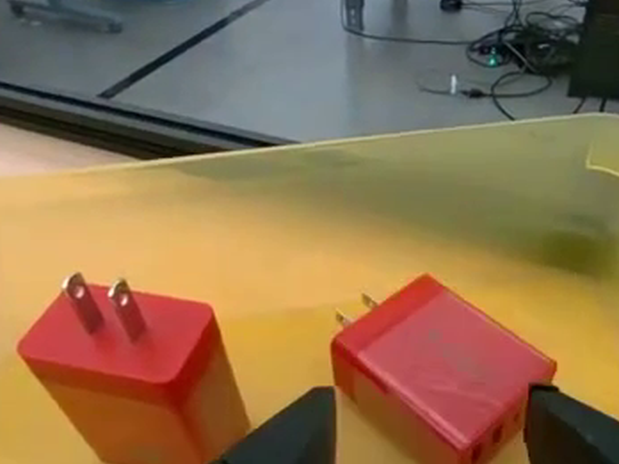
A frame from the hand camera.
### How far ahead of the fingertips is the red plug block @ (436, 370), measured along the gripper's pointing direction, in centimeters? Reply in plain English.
The approach depth from the fingertips to the red plug block @ (436, 370) is about 5.9 centimeters.

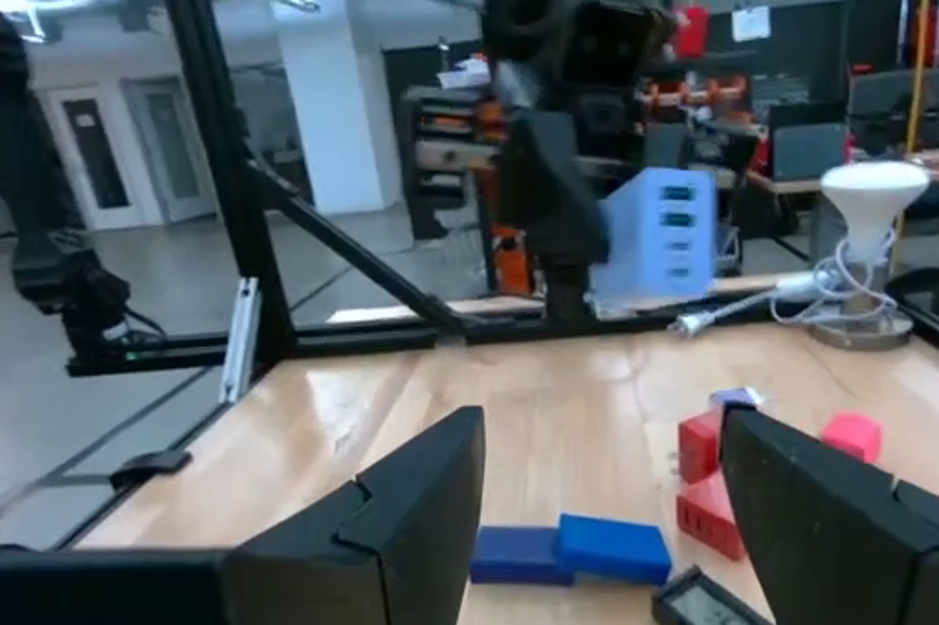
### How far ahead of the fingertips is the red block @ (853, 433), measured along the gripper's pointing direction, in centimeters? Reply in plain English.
The approach depth from the fingertips to the red block @ (853, 433) is about 25.2 centimeters.

